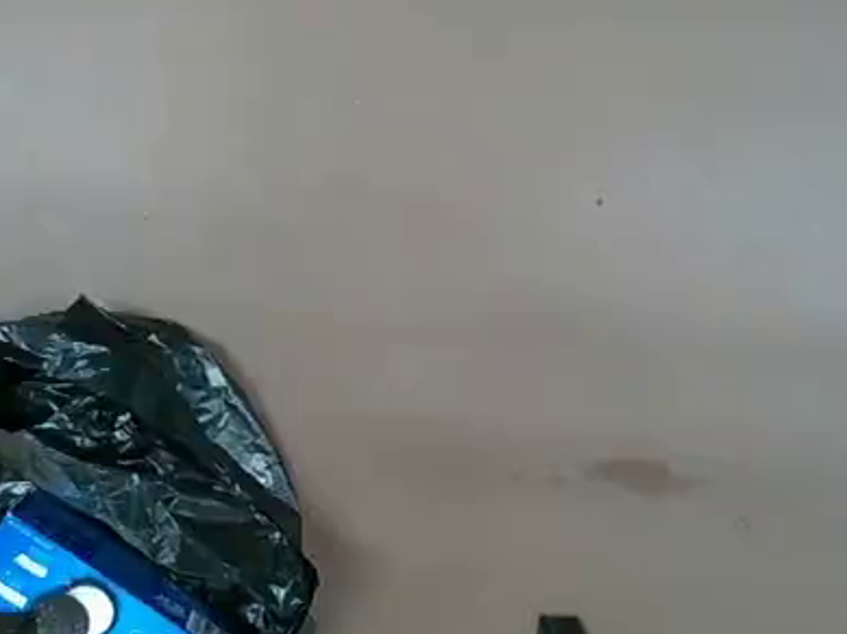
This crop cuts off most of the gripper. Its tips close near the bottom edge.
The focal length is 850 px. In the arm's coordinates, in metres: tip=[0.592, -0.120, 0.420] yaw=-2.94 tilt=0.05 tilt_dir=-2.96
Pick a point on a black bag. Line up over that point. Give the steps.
Black bag: at (138, 408)
Where the gripper would land: (305, 350)
Error right in the picture ≈ -0.097 m
Error up in the picture ≈ -0.023 m
Picture right, in the arm's axes = (cos(yaw), sin(yaw)) = (cos(-2.94), sin(-2.94)) = (-0.980, -0.200)
Picture up, in the arm's axes = (-sin(yaw), cos(yaw)) = (0.200, -0.980)
Move = error right × picture right + error up × picture up = -0.097 × (-0.980, -0.200) + (-0.023) × (0.200, -0.980) = (0.090, 0.042) m
Goal = tip + move = (0.592, -0.120) + (0.090, 0.042) = (0.682, -0.078) m
Length of the move = √(0.090² + 0.042²) = 0.099 m
Lined up to begin with (within 0.02 m)? 0.099 ≥ 0.02, so no
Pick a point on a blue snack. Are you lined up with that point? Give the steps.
Blue snack: at (107, 615)
Where the gripper would land: (305, 350)
Error right in the picture ≈ -0.130 m
Error up in the picture ≈ -0.165 m
Picture right, in the arm's axes = (cos(yaw), sin(yaw)) = (cos(-2.94), sin(-2.94)) = (-0.980, -0.200)
Picture up, in the arm's axes = (-sin(yaw), cos(yaw)) = (0.200, -0.980)
Move = error right × picture right + error up × picture up = -0.130 × (-0.980, -0.200) + (-0.165) × (0.200, -0.980) = (0.094, 0.188) m
Goal = tip + move = (0.592, -0.120) + (0.094, 0.188) = (0.686, 0.068) m
Length of the move = √(0.094² + 0.188²) = 0.210 m
Lined up (within 0.02 m)? 0.210 ≥ 0.02, so no
